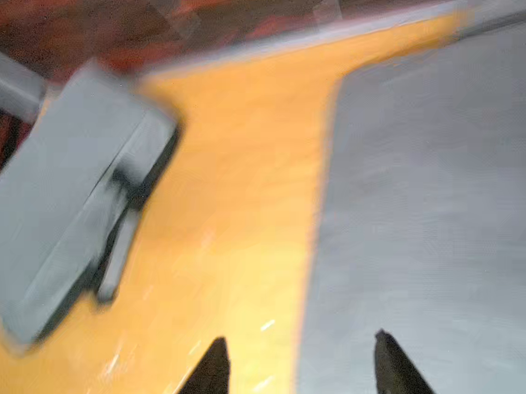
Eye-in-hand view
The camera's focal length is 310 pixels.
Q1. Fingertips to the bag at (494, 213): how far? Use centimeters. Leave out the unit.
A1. 25.9

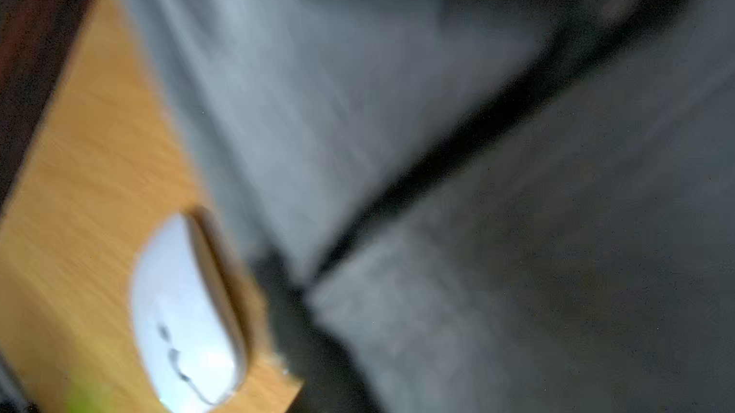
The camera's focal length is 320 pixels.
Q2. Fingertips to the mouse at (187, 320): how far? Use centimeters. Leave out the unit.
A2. 12.7

